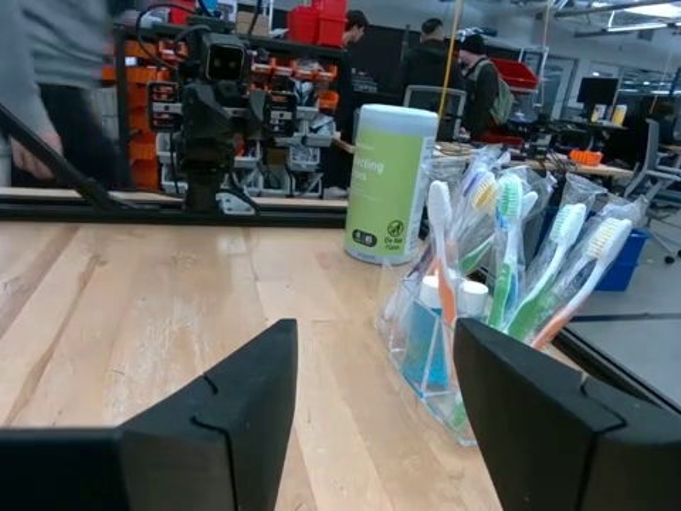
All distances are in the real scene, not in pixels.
How far apart, point to point, are the point at 376,172 and the point at 241,71? Answer in a sentence.
Answer: The distance from the point at 376,172 to the point at 241,71 is 0.211 meters.
Out of the point at 325,78 and the point at 241,71, which is closer in? Answer in a sentence.
Answer: In the depth comparison of the point at 325,78 and the point at 241,71, the closer one is the point at 241,71.
Which sits further from the lens, the point at 576,190 or the point at 234,471? Answer in a sentence.
Answer: Given the point at 234,471 and the point at 576,190, the farther one from the lens is the point at 576,190.
Measure the point at 576,190 to the point at 118,242, straight line. Answer in a sentence.
Answer: Measured in 3D, the distance from the point at 576,190 to the point at 118,242 is 0.565 meters.
Can you tell how far the point at 247,259 is from the camera? Answer in a sentence.
Answer: From where the picture was taken, the point at 247,259 is about 0.621 meters away.
